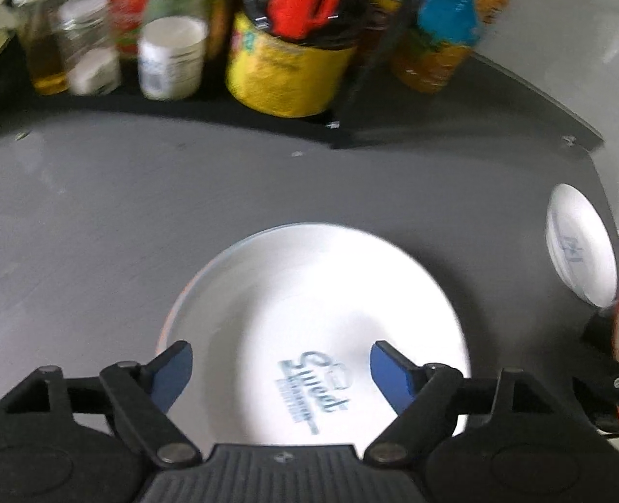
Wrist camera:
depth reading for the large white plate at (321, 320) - 253 mm
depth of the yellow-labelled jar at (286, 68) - 244 mm
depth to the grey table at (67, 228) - 229 mm
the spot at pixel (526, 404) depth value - 81 mm
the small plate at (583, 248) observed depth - 404 mm
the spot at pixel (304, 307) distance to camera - 251 mm
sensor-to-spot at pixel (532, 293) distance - 346 mm
